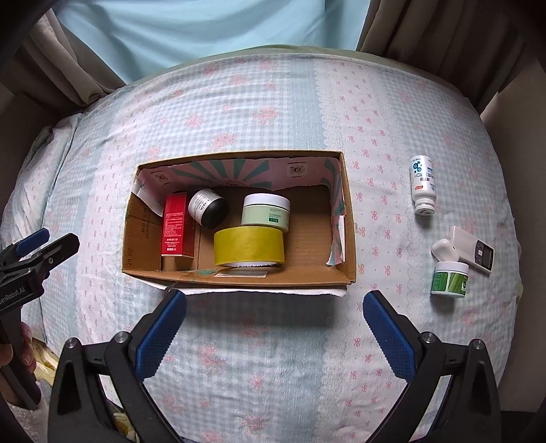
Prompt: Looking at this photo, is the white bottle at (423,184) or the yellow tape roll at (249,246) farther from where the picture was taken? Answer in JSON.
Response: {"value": "white bottle"}

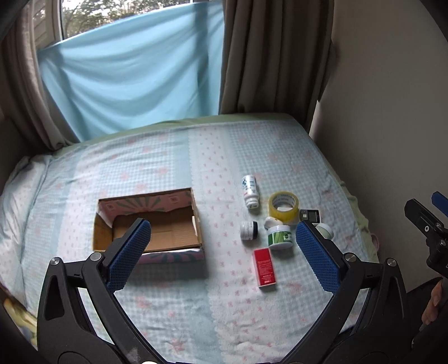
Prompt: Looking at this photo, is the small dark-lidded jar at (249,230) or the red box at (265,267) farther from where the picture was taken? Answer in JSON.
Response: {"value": "small dark-lidded jar"}

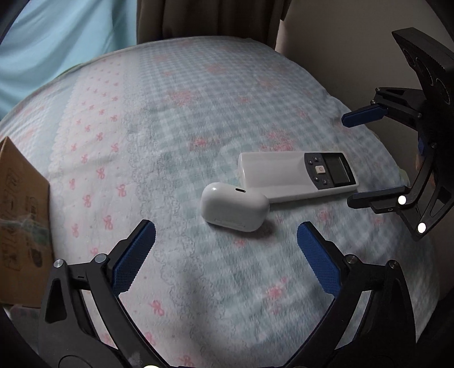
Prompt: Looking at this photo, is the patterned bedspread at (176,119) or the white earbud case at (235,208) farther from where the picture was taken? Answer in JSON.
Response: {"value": "patterned bedspread"}

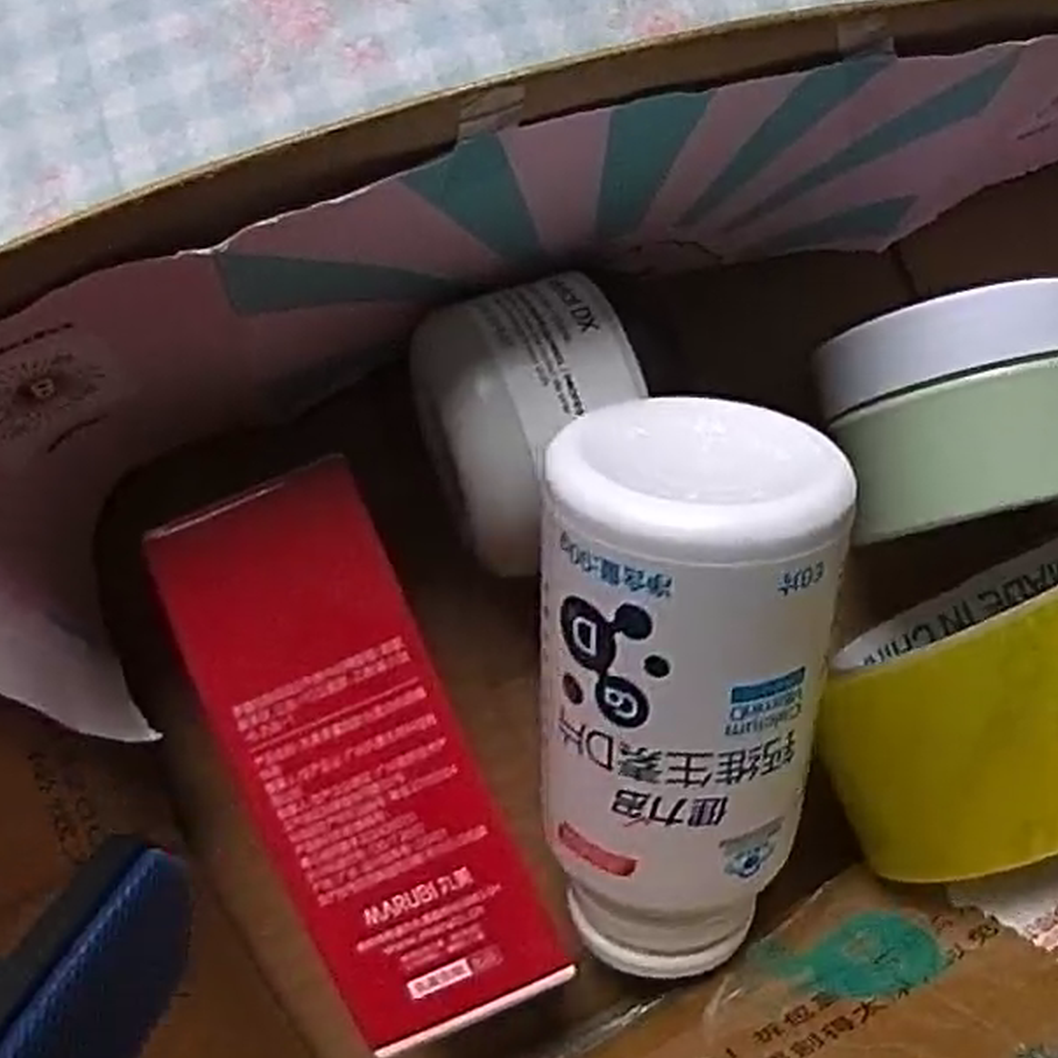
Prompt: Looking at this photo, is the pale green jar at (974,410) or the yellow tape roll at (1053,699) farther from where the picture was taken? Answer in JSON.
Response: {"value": "pale green jar"}

